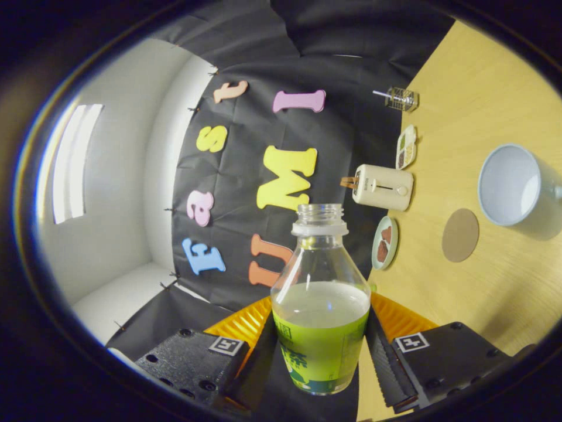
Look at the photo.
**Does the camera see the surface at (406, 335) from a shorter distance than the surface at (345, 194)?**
yes

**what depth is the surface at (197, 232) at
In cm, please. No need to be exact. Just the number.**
119

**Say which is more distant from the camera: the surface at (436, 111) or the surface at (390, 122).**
surface at (390, 122)

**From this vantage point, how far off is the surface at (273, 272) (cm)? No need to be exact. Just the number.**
100

